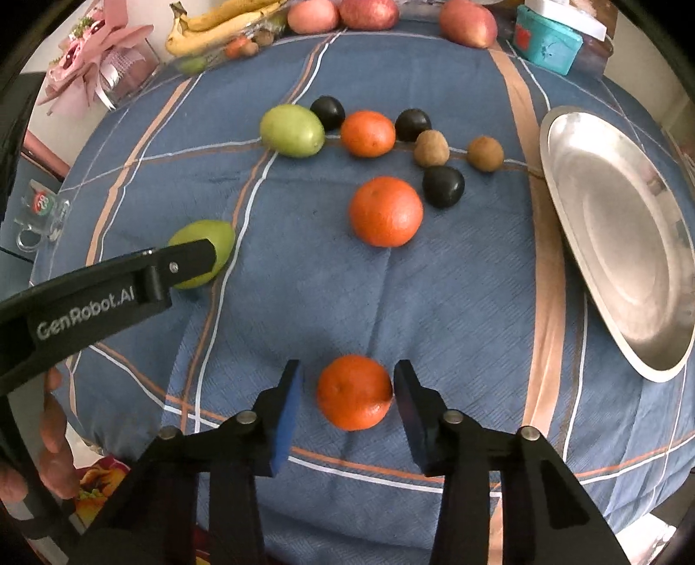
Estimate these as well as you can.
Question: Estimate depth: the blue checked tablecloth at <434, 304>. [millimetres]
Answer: 133

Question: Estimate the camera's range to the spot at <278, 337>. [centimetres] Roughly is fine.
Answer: 14

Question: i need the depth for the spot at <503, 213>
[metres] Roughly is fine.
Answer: 0.14

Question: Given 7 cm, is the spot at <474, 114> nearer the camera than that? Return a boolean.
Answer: false

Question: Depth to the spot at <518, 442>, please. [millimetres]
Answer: 62

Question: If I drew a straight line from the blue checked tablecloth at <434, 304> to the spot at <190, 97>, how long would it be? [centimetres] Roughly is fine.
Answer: 37

